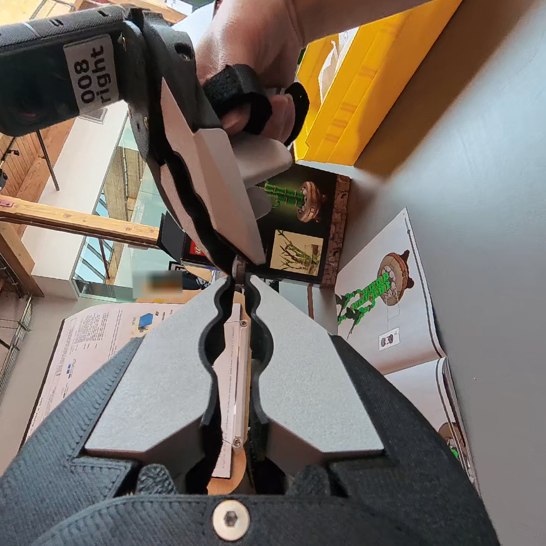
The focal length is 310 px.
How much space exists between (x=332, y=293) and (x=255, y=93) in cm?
42.4

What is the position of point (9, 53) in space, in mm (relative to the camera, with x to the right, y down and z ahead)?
(-130, -106, 150)

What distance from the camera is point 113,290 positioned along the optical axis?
4329 mm

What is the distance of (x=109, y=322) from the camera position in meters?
0.54

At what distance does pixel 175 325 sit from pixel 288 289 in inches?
25.94

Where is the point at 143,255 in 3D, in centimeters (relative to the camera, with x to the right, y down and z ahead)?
(-199.3, -24.4, 454.1)

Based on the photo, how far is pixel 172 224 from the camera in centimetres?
200.8

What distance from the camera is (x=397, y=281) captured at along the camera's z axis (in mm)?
398

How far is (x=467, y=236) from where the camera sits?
323mm

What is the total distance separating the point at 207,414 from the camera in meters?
0.07

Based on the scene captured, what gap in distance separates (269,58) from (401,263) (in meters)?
0.28

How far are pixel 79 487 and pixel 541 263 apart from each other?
1.042ft

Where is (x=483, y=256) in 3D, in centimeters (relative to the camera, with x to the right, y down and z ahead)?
(18.7, -1.1, 30.3)

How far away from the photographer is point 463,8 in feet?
1.34

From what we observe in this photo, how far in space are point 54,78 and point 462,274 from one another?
0.35 meters

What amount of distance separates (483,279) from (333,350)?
0.27 metres

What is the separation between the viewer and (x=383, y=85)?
467mm

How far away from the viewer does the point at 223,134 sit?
147mm
